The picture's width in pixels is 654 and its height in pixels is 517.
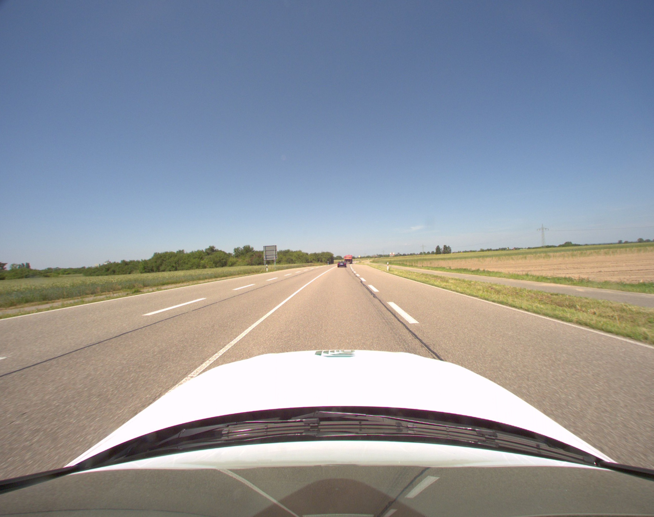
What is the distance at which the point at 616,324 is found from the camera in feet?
18.2

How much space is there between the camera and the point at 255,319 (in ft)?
20.9

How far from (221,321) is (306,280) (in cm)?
1231

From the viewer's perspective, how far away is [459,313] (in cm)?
686

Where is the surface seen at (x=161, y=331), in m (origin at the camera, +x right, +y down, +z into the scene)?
(-3.79, 1.64, 5.44)

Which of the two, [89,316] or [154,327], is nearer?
[154,327]

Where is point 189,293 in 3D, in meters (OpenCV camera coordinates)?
(-6.99, 1.76, 12.06)

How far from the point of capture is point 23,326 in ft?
19.8

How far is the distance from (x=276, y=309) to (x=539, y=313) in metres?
7.52

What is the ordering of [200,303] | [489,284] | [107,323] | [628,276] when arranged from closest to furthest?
[107,323], [200,303], [489,284], [628,276]

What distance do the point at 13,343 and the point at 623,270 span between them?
116 ft

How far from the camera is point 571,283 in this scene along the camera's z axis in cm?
1247

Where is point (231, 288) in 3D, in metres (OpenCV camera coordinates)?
(-5.61, 1.75, 13.75)

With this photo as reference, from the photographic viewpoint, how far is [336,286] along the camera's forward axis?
1388cm

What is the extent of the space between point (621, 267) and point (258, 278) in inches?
1329

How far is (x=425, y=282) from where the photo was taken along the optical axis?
15882 mm

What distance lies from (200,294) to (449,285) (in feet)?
43.4

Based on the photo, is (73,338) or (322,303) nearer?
(73,338)

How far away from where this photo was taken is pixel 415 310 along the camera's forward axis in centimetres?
727

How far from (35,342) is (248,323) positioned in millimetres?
3903

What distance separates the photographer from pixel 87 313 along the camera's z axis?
7572 millimetres

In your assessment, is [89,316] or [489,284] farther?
[489,284]

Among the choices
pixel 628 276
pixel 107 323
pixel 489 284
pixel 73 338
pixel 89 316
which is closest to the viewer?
pixel 73 338
